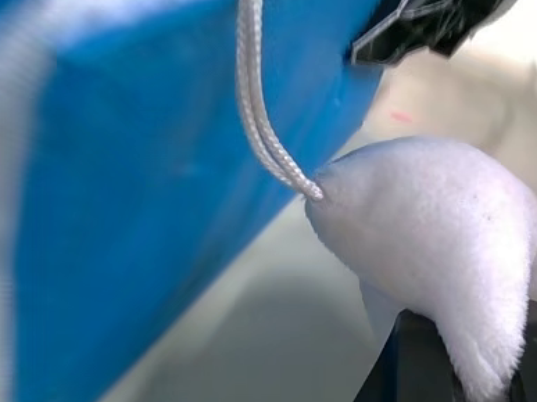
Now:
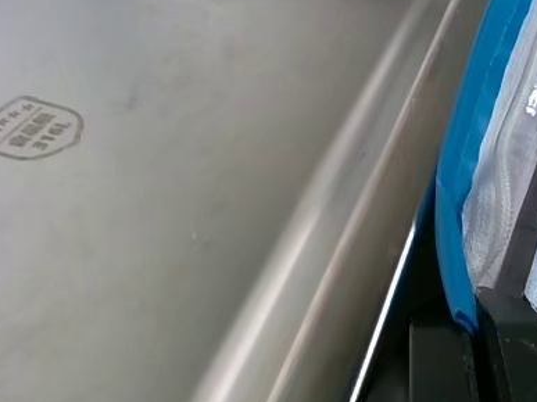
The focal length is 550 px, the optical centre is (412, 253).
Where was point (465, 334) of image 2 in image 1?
on the gripper
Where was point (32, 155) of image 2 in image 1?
out of view
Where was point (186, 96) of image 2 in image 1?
out of view
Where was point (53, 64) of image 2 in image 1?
out of view
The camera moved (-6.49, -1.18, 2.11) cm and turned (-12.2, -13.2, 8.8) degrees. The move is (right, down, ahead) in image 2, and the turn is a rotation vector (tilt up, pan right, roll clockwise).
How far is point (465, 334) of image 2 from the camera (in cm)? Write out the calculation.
Match in image 1: it moves with the camera, so can't triangulate
Estimated depth ≈ 7.5 cm
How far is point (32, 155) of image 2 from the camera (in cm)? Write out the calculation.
Match in image 1: out of view, so can't triangulate
Estimated depth ≈ 12.8 cm
